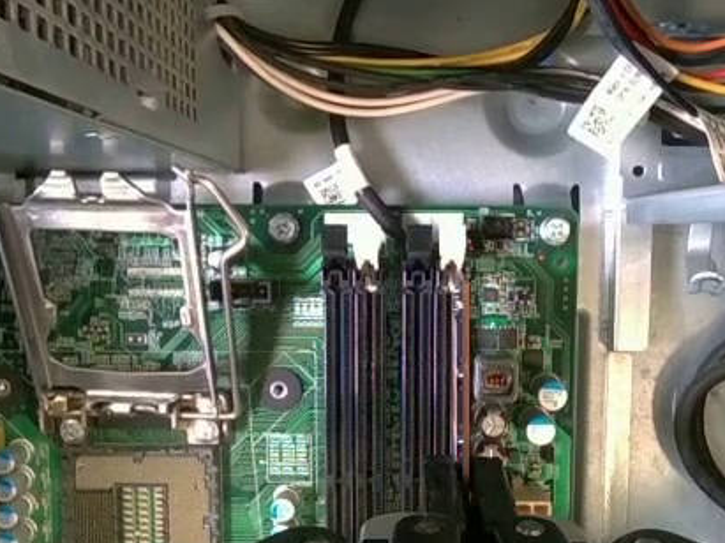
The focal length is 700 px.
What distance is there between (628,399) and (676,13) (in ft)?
0.347

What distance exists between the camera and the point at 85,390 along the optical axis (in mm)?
187

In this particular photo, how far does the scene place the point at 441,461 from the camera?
0.541 ft

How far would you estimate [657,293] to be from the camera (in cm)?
19.5

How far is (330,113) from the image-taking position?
18.7cm

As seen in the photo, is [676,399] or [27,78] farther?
[676,399]

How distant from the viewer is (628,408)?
19.8cm

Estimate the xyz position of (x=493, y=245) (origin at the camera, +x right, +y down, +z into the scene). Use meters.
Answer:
(0.035, -0.007, 0.184)

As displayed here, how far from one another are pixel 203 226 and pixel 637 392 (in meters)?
0.131

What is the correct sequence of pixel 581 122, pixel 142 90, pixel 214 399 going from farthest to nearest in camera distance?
1. pixel 214 399
2. pixel 581 122
3. pixel 142 90

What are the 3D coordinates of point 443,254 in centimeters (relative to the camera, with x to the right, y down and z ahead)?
(2.0, -0.4, 17.0)

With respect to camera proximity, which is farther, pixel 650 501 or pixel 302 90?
pixel 650 501

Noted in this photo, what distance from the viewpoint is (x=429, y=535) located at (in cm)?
11.8

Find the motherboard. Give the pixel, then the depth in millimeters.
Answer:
(117,388), 185 millimeters

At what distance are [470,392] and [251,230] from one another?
7.2cm

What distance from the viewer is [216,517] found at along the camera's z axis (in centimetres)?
19.1

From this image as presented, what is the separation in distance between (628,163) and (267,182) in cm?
9.9

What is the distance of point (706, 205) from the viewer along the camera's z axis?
0.130 meters
